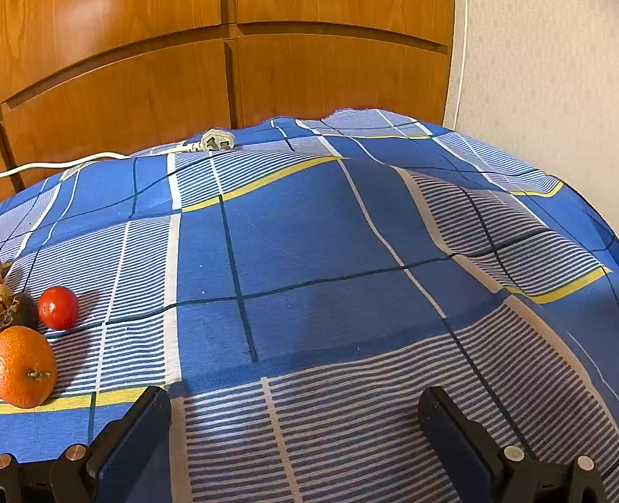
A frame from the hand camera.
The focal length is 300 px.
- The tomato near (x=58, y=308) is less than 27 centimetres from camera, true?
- Yes
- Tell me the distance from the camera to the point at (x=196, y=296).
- The depth is 15 centimetres.
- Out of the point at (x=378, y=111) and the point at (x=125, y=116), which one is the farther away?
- It's the point at (x=378, y=111).
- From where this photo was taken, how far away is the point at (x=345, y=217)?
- I'd say 21 centimetres.
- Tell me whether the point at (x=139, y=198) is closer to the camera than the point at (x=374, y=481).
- No
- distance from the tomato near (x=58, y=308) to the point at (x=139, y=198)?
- They're about 15 centimetres apart.
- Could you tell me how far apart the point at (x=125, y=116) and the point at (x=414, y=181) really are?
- I'd say 40 centimetres.
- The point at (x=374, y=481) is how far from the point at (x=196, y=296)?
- Just about 12 centimetres.
